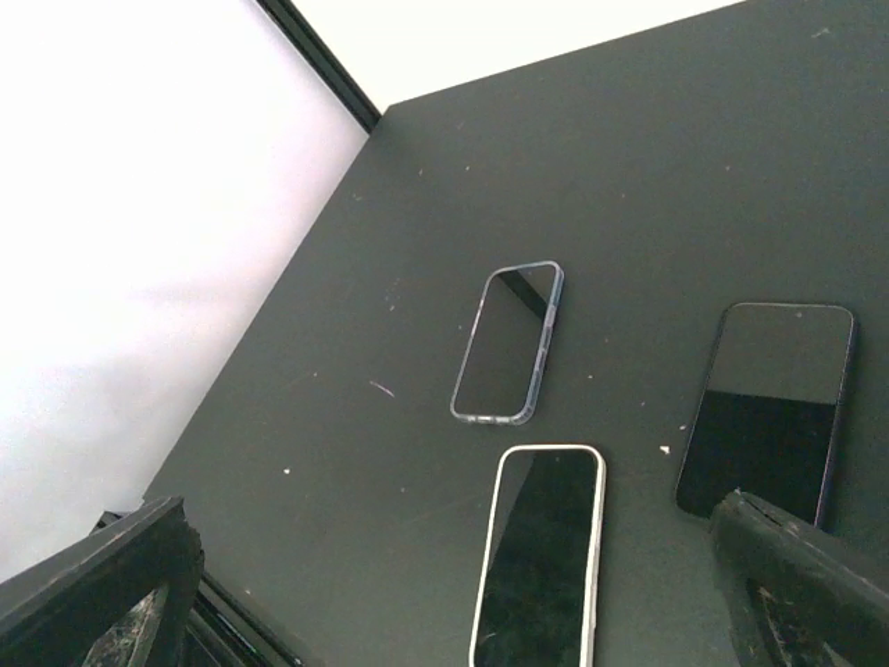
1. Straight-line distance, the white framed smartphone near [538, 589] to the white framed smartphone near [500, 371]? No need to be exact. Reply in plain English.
The real-world distance between the white framed smartphone near [538, 589] and the white framed smartphone near [500, 371] is approximately 7 in.
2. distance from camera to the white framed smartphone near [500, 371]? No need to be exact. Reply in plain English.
The picture puts the white framed smartphone near [500, 371] at a depth of 18 in.
